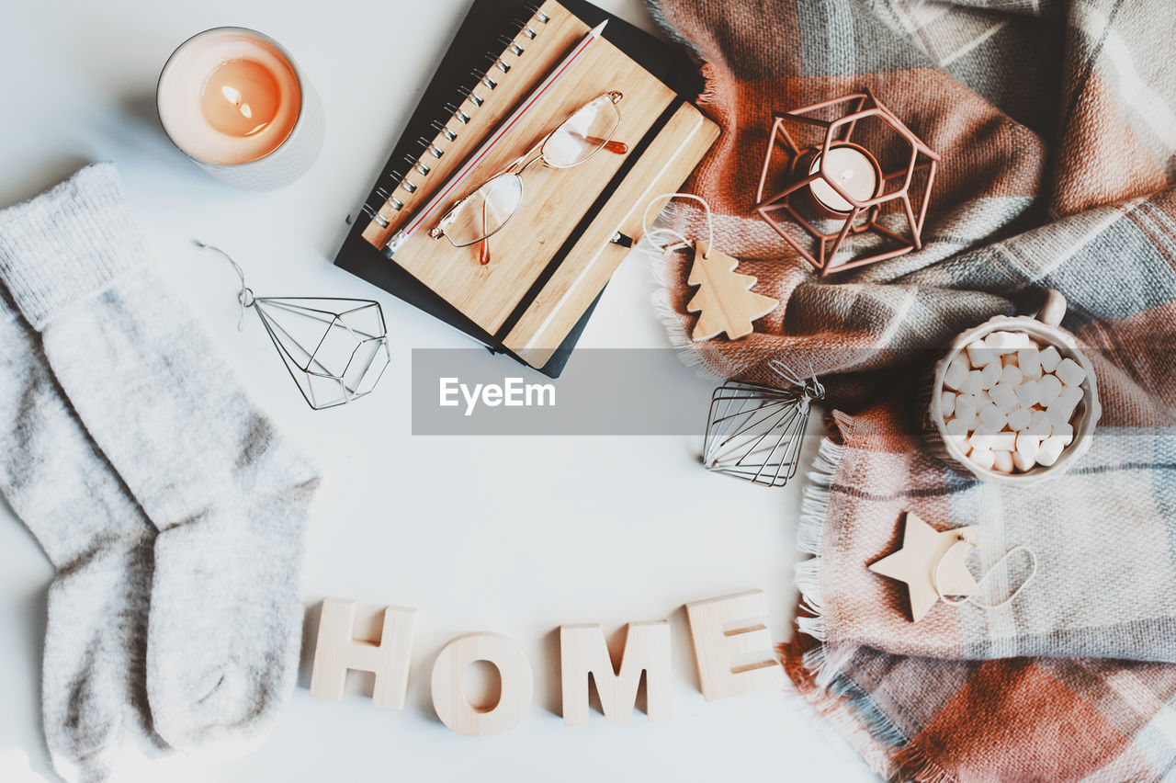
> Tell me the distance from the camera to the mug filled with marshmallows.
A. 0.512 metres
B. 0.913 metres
A. 0.512 metres
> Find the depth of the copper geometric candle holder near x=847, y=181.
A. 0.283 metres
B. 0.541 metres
B. 0.541 metres
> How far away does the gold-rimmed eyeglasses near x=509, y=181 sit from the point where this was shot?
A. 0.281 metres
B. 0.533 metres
B. 0.533 metres
